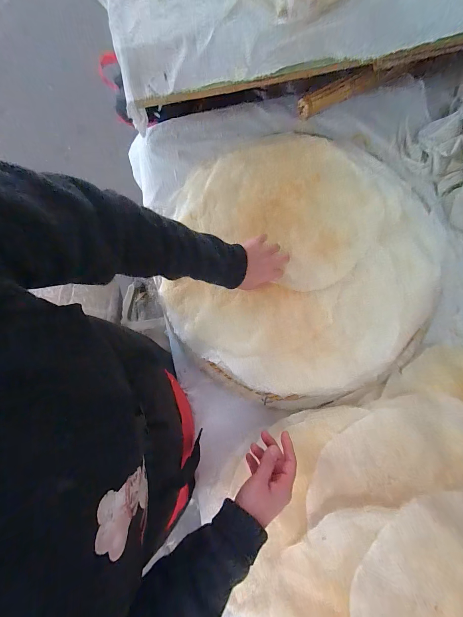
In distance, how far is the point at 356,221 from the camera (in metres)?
0.552

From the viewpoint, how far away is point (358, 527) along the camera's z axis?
42.3 centimetres

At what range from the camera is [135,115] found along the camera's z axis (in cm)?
57.3

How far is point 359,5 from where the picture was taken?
0.501 metres

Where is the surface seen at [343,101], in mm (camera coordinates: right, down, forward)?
(270, -495, 661)

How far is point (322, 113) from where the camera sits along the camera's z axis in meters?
0.652

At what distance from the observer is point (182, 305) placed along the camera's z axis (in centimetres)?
55.5

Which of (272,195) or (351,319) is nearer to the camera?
(351,319)

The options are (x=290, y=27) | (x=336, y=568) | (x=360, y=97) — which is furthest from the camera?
(x=360, y=97)

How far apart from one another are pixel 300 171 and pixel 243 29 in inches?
10.13

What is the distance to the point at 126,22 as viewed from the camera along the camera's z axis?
20.34 inches

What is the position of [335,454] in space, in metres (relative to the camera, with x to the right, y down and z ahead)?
(0.184, 0.259, 0.489)

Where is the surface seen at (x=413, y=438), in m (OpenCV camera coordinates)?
(0.313, 0.224, 0.474)

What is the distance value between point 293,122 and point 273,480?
0.740m

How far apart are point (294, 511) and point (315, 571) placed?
0.269 ft

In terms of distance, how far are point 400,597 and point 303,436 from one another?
246 millimetres

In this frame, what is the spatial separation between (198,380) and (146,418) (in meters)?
0.251

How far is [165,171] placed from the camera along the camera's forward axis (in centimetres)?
63.8

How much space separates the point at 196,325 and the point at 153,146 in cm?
45.4

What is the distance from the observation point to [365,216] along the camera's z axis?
552mm

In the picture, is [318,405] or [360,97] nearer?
[318,405]

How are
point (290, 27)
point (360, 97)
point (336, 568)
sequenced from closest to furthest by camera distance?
point (336, 568) → point (290, 27) → point (360, 97)
